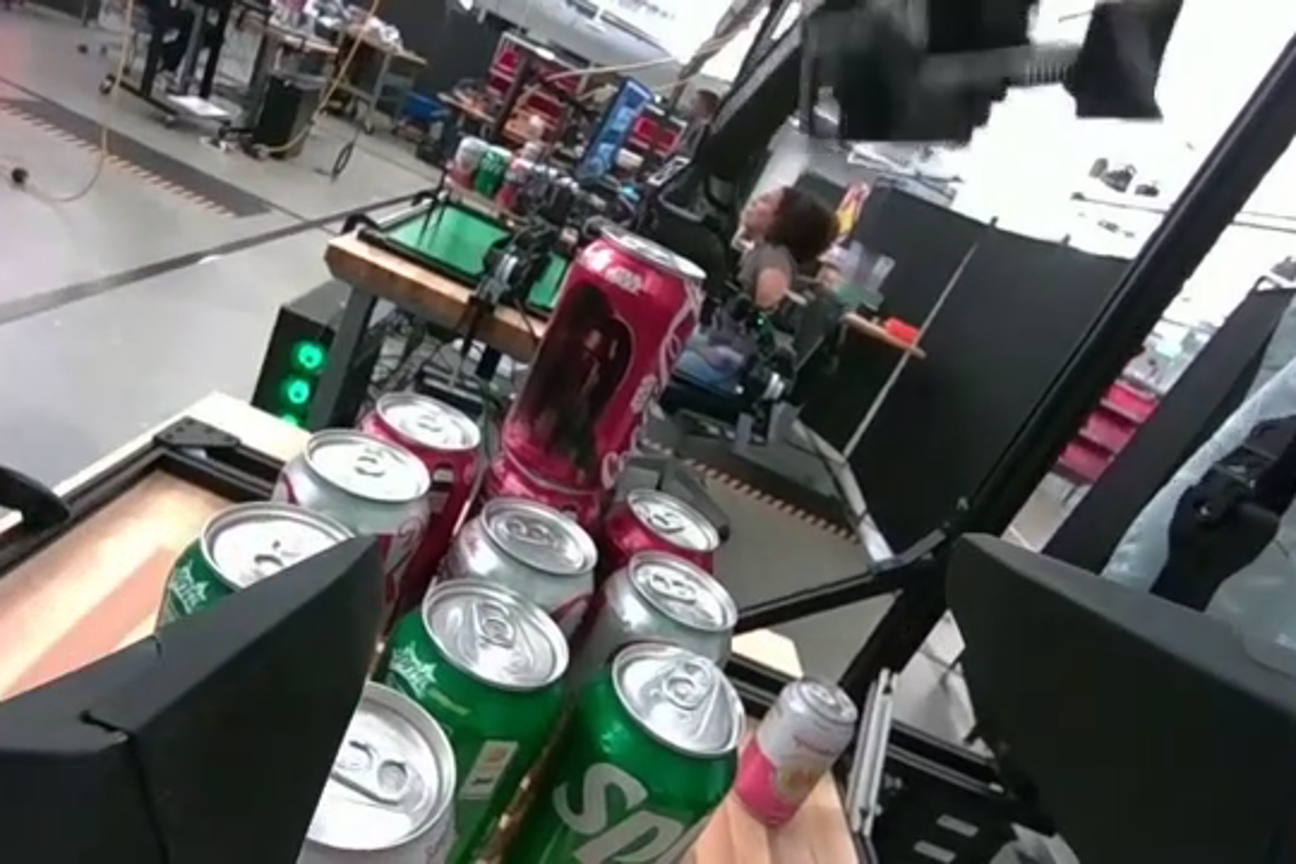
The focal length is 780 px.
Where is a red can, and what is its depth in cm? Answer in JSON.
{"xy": [627, 310], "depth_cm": 35.1}
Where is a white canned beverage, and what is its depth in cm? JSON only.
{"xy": [354, 478], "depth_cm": 31.7}
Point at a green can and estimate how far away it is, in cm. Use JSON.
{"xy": [478, 646], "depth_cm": 25.9}
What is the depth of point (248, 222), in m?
4.27
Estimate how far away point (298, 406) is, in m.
2.26
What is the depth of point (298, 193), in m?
5.08
